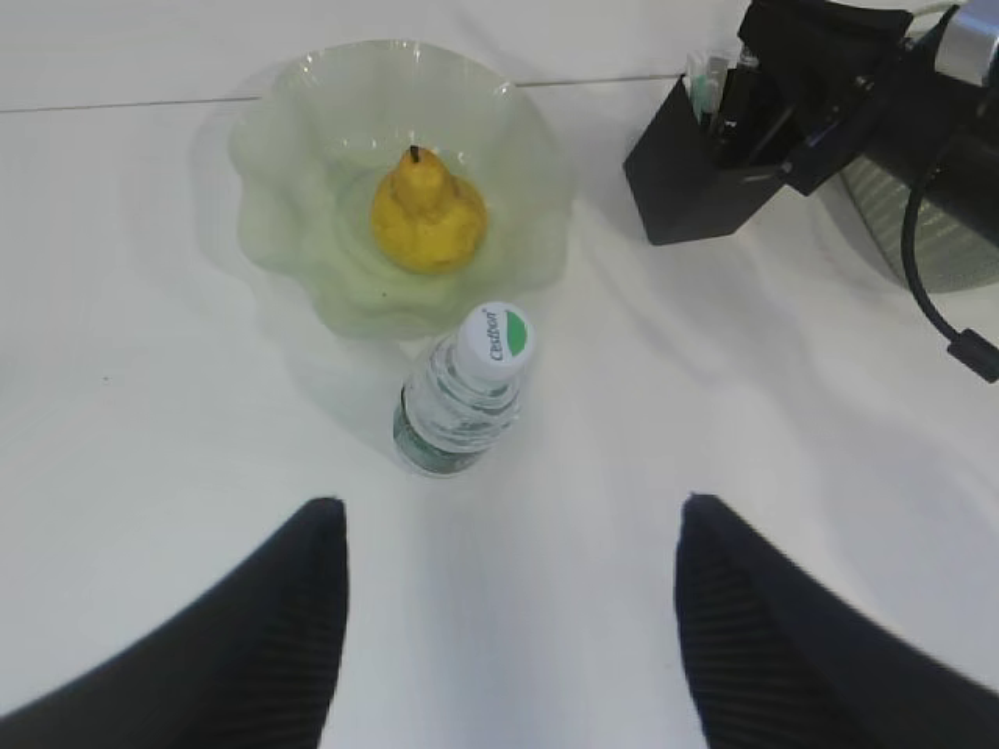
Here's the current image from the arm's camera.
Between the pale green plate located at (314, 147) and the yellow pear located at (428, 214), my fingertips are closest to the yellow pear.
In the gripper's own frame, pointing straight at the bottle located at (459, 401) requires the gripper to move down.
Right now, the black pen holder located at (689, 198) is 17 inches from the gripper tips.
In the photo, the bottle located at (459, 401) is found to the left of the gripper.
